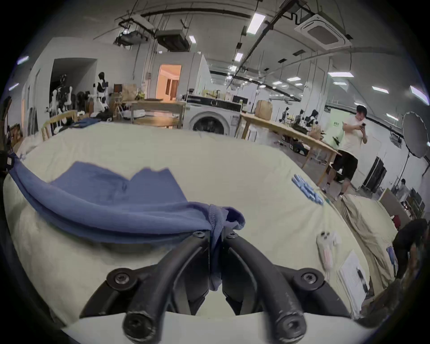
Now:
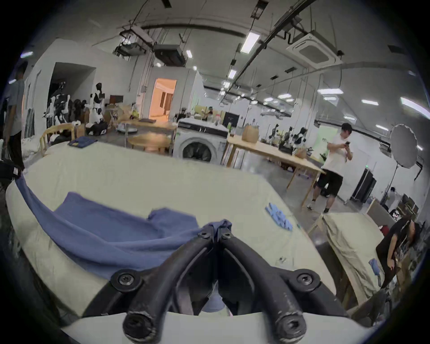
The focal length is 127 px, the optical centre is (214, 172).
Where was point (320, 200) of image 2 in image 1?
[334, 184]
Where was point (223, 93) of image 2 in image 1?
[230, 77]
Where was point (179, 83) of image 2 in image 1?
[184, 68]
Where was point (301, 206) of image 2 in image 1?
hidden
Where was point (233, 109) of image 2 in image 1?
[241, 93]
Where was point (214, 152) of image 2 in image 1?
[227, 127]
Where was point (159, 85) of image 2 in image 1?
[164, 72]
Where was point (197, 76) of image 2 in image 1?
[203, 60]
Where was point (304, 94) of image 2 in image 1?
[313, 77]
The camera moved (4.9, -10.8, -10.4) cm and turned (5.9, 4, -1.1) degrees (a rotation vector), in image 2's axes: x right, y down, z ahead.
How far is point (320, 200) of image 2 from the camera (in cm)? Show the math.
Match in image 1: (334, 184)
Lens distortion: too large to triangulate
Depth by eye: about 234.4 cm
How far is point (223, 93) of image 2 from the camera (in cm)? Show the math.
Match in image 1: (230, 77)
Lens distortion: too large to triangulate
Depth by eye: about 704.6 cm
